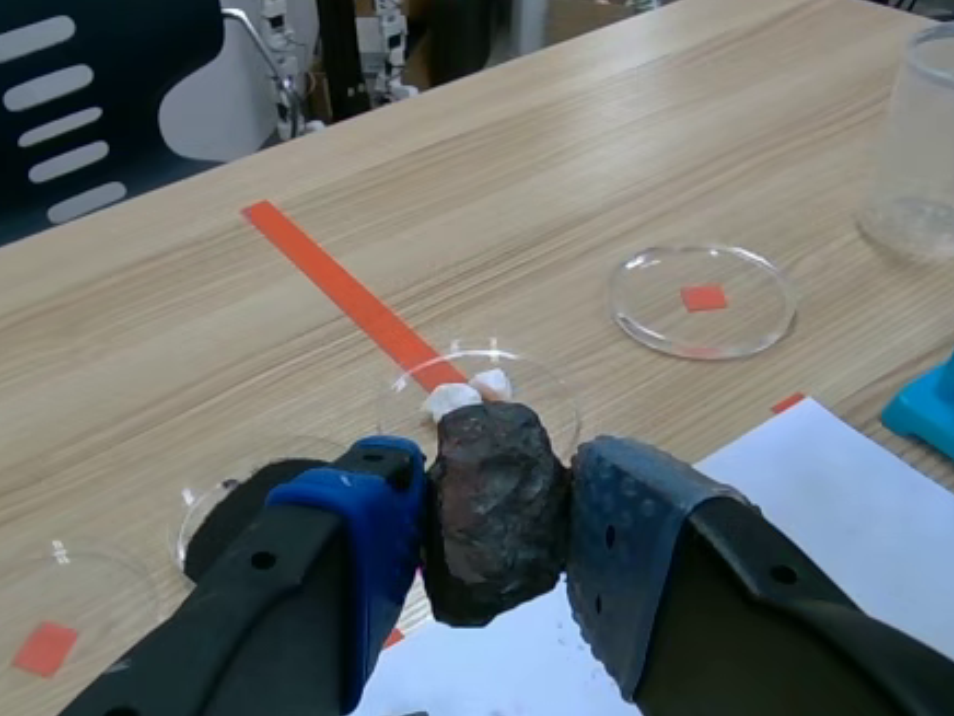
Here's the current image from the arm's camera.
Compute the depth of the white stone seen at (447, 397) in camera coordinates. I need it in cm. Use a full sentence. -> The depth at the white stone seen at (447, 397) is 38.5 cm.
